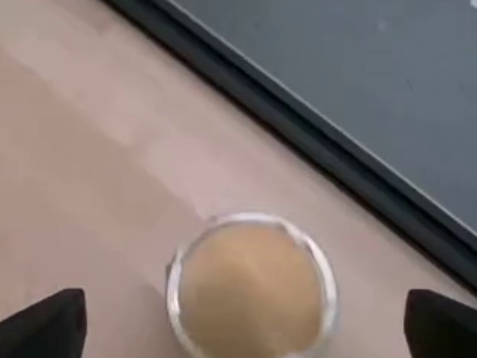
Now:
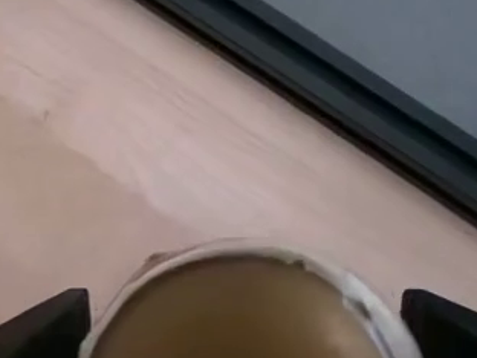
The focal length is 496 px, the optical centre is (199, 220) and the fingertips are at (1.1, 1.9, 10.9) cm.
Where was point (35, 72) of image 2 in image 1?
[126, 118]
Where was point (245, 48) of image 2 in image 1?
[276, 123]
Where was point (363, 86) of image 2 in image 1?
[364, 164]
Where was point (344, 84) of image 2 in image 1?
[350, 160]
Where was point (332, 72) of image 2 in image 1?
[340, 150]
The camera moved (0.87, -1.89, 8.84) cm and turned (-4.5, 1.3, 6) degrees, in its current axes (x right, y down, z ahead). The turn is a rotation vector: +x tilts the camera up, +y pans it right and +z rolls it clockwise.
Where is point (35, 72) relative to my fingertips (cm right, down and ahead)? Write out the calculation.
Same point in image 1: (126, 118)
Lens distortion: small
With the camera's turn undone = (126, 118) rotated by (4.5, -1.3, -6) degrees = (100, 85)
Parallax in x = 100 - 35 = 65 px
Pixels from centre = 100 - 199 = -99 px
Depth = (focal length * move right - pixels from centre * move ahead) / parallax = (496 * 0.87 - (-99) * 8.84) / 65 = (431.52 - (-875.16)) / 65 = 1306.68 / 65 = 20.1 cm
Right of the camera = (x - centre x) * depth / focal length = (35 - 199) * 20.1 / 496 = -6.6 cm
Down from the camera = (y - centre y) * depth / focal length = (72 - 220) * 20.1 / 496 = -6.0 cm
Offset = (right, down, depth) - fingertips = (-6.6, -6.0, 20.1) - (1.1, 1.9, 10.9) = (-7.7, -7.9, 9.2) cm
Would the fingertips close on that exact spot? no
